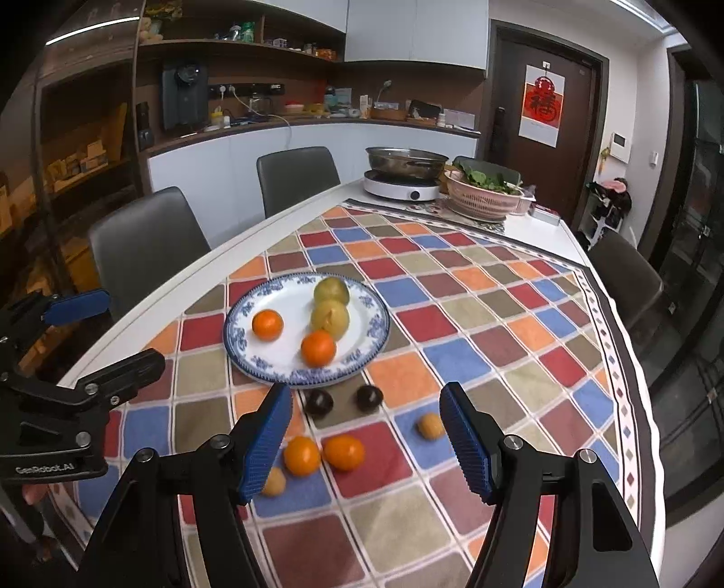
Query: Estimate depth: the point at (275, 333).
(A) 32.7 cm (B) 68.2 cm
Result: A
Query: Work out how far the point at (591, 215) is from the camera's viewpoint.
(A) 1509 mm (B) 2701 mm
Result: A
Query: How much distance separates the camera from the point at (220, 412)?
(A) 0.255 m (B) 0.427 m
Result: A
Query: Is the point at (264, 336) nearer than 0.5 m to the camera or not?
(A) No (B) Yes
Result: B
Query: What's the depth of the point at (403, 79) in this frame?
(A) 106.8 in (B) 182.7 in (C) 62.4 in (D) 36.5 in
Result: C
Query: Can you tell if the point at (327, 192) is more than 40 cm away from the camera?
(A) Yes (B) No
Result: A
